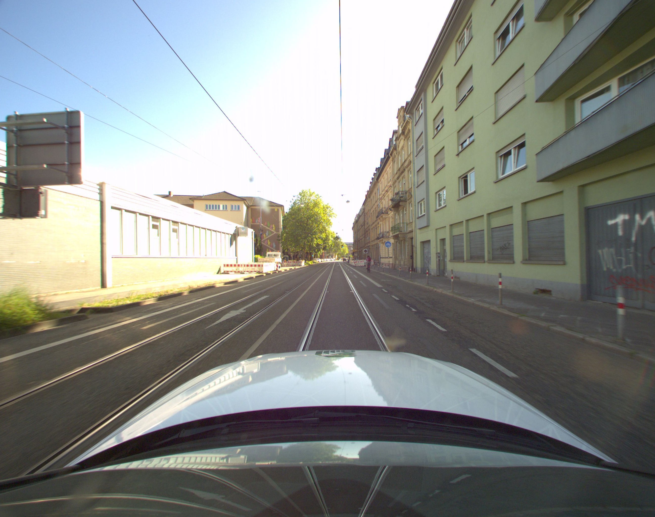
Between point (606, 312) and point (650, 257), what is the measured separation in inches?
65.8

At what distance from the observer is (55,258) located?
431 inches

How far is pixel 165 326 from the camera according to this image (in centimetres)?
574

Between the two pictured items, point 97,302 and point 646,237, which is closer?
point 646,237

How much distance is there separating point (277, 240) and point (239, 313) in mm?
52353

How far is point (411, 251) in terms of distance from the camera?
25.4 metres

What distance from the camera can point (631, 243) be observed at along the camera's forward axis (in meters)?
6.40

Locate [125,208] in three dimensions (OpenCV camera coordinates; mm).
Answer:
(-12286, -2875, 14570)

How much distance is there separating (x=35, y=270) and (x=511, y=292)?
63.9ft

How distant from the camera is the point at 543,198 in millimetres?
9065

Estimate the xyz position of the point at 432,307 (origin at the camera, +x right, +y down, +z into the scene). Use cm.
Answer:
(314, 156, 768)

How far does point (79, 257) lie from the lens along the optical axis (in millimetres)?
11952

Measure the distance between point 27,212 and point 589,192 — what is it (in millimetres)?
18716

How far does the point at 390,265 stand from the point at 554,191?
26048 millimetres

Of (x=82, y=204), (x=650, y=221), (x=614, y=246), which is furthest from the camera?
(x=82, y=204)

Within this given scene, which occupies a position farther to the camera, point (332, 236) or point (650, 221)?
point (332, 236)

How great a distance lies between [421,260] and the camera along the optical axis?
22.0m

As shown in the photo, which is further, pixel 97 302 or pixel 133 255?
pixel 133 255

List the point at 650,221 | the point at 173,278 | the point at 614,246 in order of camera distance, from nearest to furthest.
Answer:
the point at 650,221 → the point at 614,246 → the point at 173,278

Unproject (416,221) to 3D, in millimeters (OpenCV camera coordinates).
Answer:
(7893, -3269, 23014)

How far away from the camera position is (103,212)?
13175mm

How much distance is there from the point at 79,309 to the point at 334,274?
1879 centimetres

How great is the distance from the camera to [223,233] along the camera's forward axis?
1091 inches
